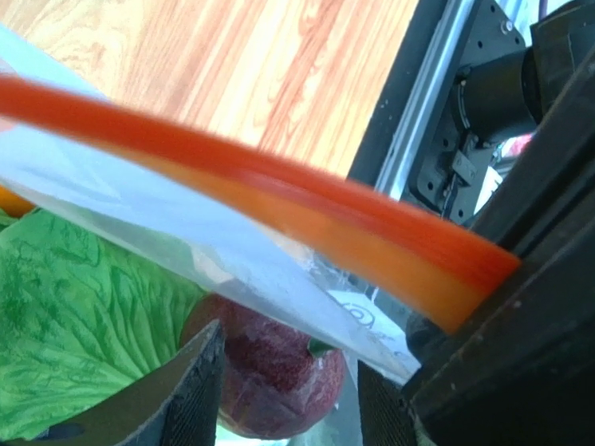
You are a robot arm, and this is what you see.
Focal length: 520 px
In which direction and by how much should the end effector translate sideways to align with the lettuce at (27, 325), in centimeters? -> Left: 10.1 centimetres.
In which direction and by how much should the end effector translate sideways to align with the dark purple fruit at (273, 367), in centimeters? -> Left: 0.4 centimetres.
